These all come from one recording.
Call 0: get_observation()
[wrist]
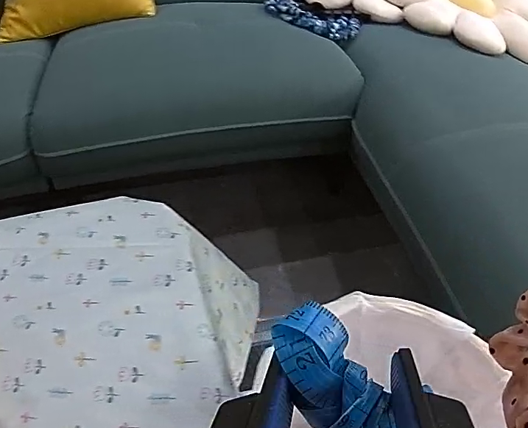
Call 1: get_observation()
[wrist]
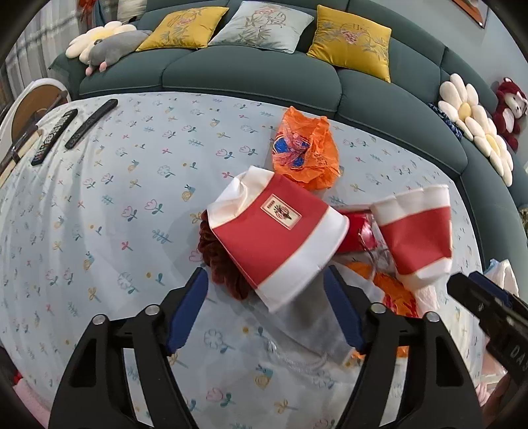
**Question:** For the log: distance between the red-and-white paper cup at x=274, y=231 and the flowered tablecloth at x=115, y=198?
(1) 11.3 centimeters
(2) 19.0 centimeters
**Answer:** (2) 19.0 centimeters

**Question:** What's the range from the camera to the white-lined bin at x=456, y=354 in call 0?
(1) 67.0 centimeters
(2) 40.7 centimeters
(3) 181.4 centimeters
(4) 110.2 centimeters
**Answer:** (2) 40.7 centimeters

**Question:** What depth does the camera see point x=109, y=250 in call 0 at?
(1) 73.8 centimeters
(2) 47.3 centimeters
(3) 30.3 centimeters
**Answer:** (2) 47.3 centimeters

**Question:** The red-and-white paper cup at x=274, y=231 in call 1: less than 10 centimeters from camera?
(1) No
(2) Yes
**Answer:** (1) No

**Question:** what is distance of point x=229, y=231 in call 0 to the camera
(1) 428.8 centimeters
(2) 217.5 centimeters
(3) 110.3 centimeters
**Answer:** (3) 110.3 centimeters

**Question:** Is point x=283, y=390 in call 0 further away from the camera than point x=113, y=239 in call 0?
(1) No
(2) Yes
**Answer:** (1) No

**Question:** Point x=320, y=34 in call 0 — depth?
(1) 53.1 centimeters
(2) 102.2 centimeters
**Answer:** (2) 102.2 centimeters

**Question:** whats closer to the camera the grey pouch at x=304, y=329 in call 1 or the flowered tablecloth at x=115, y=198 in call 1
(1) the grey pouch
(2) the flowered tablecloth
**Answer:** (1) the grey pouch

